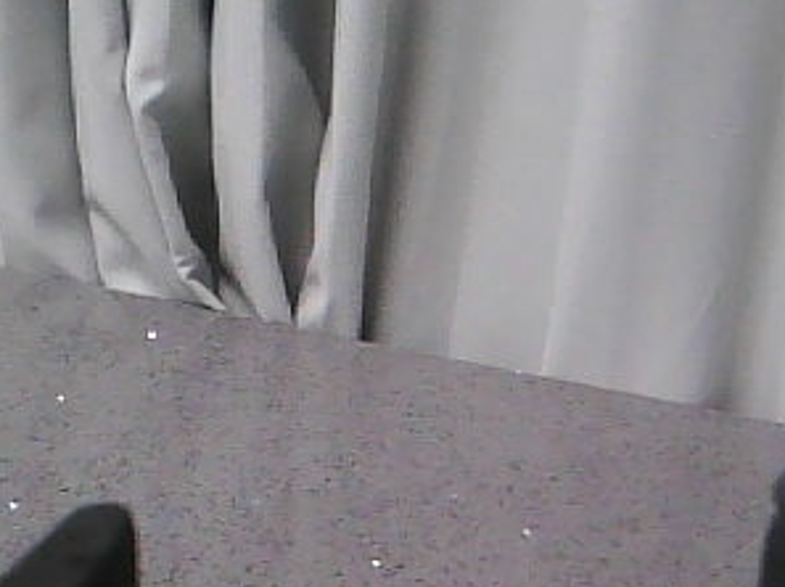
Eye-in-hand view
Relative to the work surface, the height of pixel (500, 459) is 0.000 metres.
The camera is 0.340 metres above the work surface.
